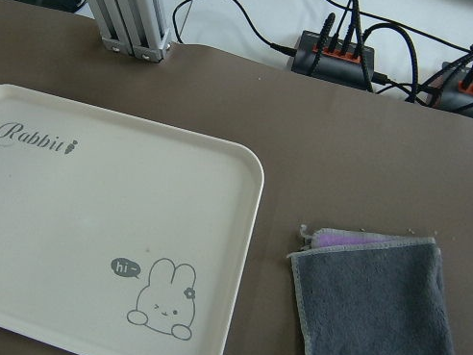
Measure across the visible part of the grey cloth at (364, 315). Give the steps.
True span: about 12.1 cm
Endpoints: (300, 324), (444, 305)
Span in the image = sqrt((444 - 300)^2 + (324 - 305)^2) = 145 px
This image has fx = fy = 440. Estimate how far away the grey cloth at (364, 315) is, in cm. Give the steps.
Distance from the camera = focal length * true span / span in the image = 440 * 12.1 / 145 = 36.7 cm
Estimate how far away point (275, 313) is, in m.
0.395
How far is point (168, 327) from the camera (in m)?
0.396
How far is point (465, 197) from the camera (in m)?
0.412
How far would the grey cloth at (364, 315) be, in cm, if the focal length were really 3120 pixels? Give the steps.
Distance from the camera = focal length * true span / span in the image = 3120 * 12.1 / 145 = 260.4 cm
